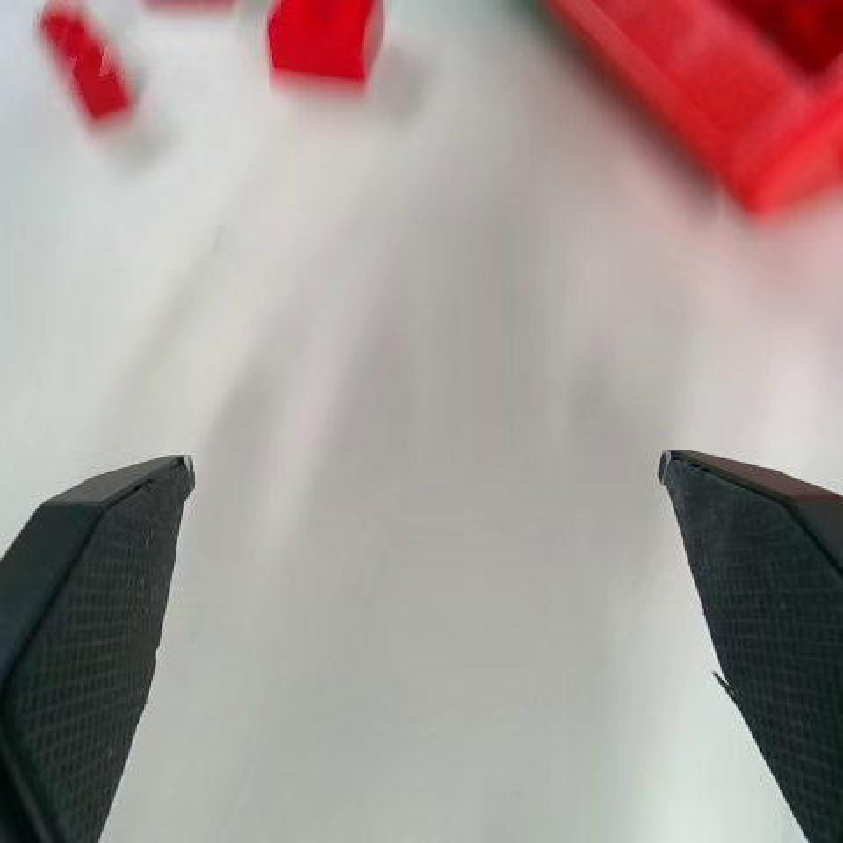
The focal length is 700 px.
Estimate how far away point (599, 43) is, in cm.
20.6
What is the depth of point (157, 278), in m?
0.198
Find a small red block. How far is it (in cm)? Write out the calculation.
Position in the image: (327, 39)
Edge pixels: (269, 41), (380, 41)
Size in the image = 380 − 269 = 111 px
True size ≈ 3.6 cm
Depth = focal length × true size / size in the image = 700 × 3.6 / 111 = 22.7 cm
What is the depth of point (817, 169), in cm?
17.6
